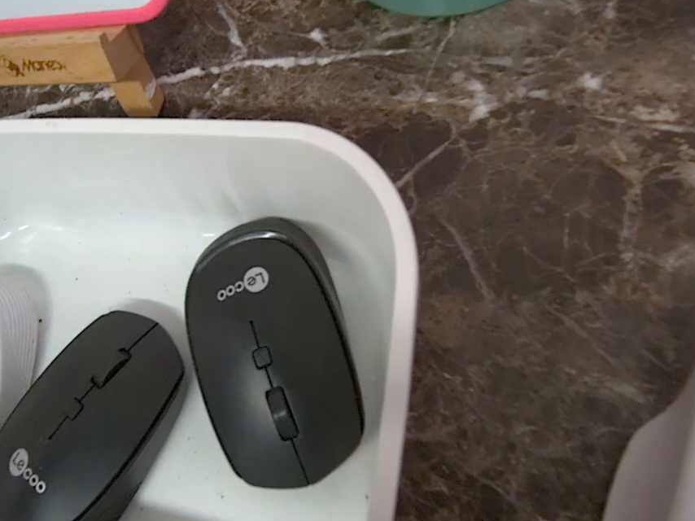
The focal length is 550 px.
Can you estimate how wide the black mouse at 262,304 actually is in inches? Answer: about 2.2 inches
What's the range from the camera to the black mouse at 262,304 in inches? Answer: about 7.9 inches
